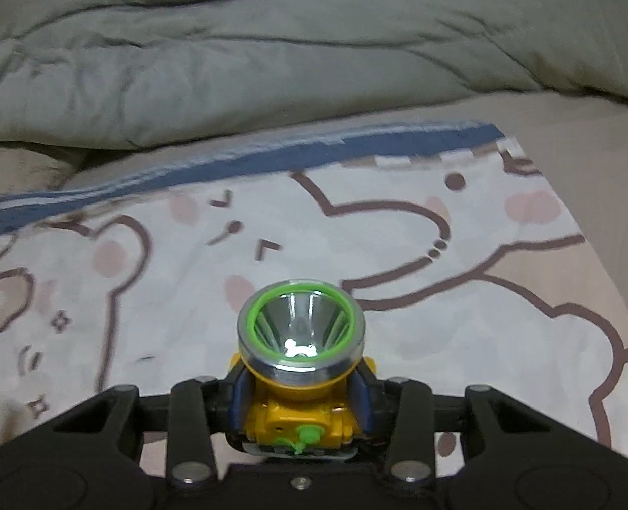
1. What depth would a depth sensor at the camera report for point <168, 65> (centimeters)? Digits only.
53.3
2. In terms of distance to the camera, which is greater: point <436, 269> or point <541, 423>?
point <436, 269>
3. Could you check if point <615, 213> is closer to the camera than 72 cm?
Yes.
